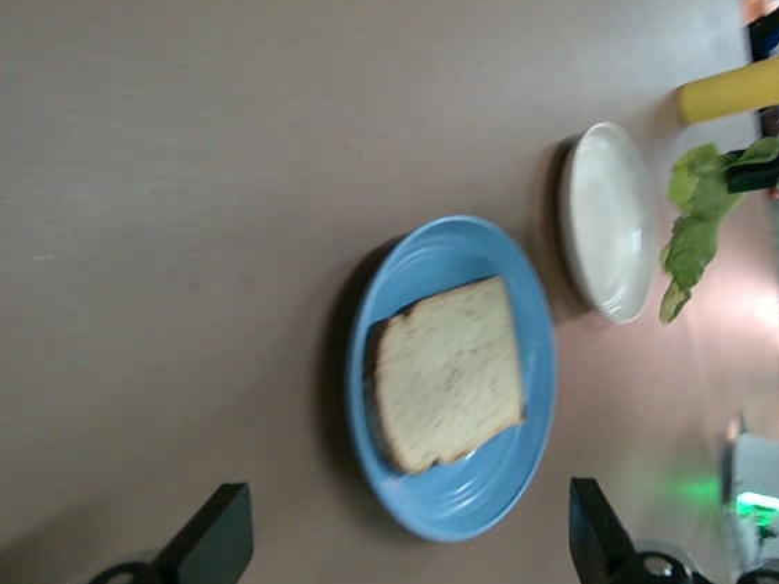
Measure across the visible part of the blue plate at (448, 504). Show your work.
True span ≈ 19.8 cm
Edges: (451, 217), (451, 541)
Span in pixels = 541 - 217 = 324 px
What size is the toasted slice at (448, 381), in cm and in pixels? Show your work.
True span ≈ 10.4 cm
Edges: (423, 300), (471, 451)
Span in pixels = √((471 - 423)² + (451 - 300)²) = 158 px
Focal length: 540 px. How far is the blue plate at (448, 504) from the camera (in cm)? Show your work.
Distance = focal length · true span / span in pixels = 540 · 19.8 / 324 = 33.0 cm
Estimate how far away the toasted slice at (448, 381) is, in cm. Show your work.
Distance = focal length · true span / span in pixels = 540 · 10.4 / 158 = 35.5 cm
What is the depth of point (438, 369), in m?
0.332
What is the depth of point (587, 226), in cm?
53.6
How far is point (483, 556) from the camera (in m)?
0.381
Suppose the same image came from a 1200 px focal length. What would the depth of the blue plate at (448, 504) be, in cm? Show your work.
Distance = focal length · true span / span in pixels = 1200 · 19.8 / 324 = 73.3 cm
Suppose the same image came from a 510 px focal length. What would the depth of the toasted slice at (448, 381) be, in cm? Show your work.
Distance = focal length · true span / span in pixels = 510 · 10.4 / 158 = 33.6 cm
